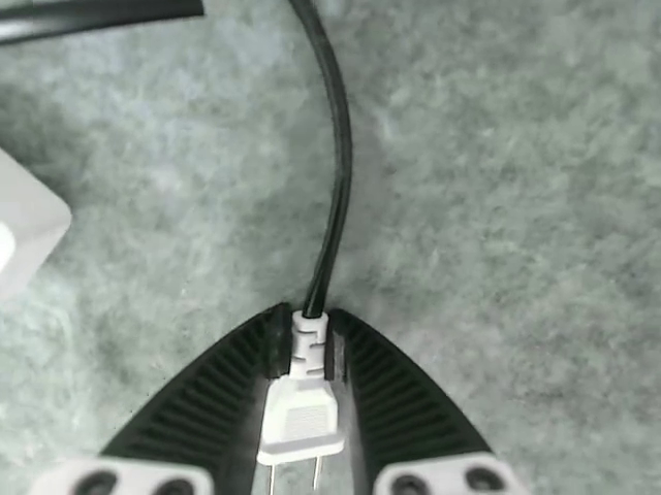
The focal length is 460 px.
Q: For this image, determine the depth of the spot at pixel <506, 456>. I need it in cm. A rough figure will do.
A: 14 cm.
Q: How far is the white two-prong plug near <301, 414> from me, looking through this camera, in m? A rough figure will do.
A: 0.12 m.
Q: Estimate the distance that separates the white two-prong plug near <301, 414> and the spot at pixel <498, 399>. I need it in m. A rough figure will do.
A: 0.05 m.
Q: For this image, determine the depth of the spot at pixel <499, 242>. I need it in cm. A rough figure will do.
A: 11 cm.
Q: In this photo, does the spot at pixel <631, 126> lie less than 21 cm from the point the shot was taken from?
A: Yes.
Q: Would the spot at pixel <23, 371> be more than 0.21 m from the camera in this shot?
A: No.
